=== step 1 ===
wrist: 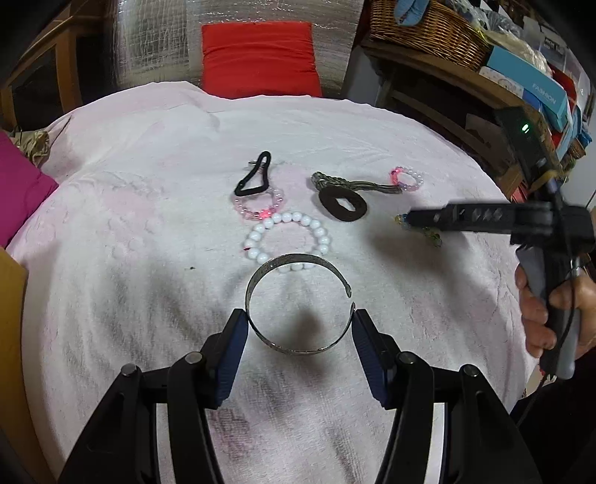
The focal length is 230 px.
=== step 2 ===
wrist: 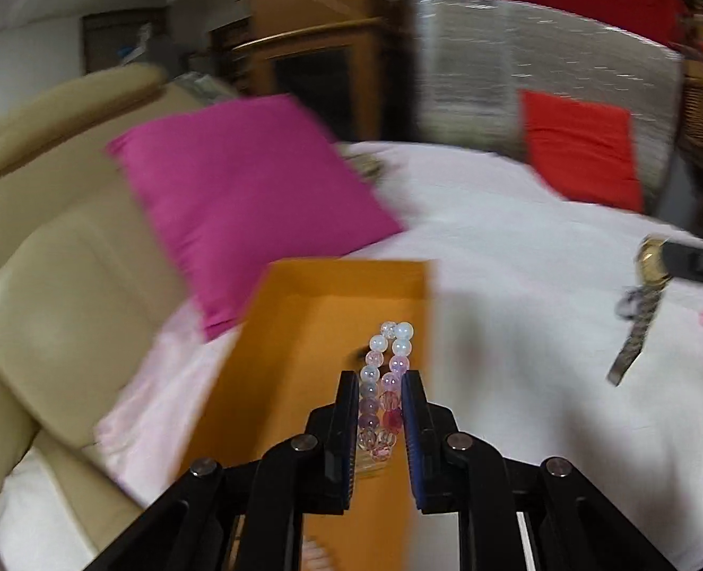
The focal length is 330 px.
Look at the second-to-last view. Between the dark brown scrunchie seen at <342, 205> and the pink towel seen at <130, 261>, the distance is 213mm.
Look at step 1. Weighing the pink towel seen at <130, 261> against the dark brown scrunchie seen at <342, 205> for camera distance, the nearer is the pink towel.
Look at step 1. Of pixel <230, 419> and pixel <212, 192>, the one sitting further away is pixel <212, 192>.
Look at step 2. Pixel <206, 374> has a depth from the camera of 374mm.
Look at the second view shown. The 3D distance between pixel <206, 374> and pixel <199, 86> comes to 787mm.
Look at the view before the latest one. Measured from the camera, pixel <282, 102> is 453mm away.
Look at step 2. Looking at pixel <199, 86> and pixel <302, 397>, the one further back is pixel <199, 86>.
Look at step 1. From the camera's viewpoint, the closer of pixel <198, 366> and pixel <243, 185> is pixel <198, 366>.
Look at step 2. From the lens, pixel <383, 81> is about 876mm away.
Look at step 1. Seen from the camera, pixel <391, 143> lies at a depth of 365mm.
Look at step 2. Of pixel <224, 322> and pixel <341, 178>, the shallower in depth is pixel <224, 322>.
